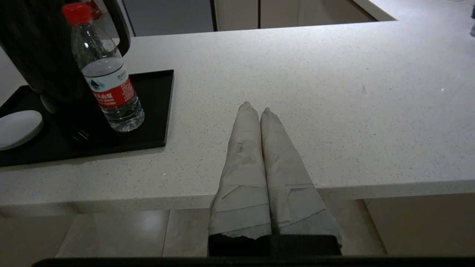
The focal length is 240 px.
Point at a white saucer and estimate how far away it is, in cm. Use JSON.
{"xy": [22, 123], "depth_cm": 46.5}
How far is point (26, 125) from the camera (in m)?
0.459
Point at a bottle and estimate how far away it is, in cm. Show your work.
Position in the image: (98, 56)
Endpoints: (83, 75), (121, 56)
Apparent span = sqrt((121 - 83)**2 + (75 - 56)**2) = 42 px
Actual span ~ 6.4 cm
Distance from the camera = focal length * actual span / apparent span = 240 * 6.4 / 42 = 36.6 cm
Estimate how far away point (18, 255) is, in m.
0.963
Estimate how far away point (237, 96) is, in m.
0.512
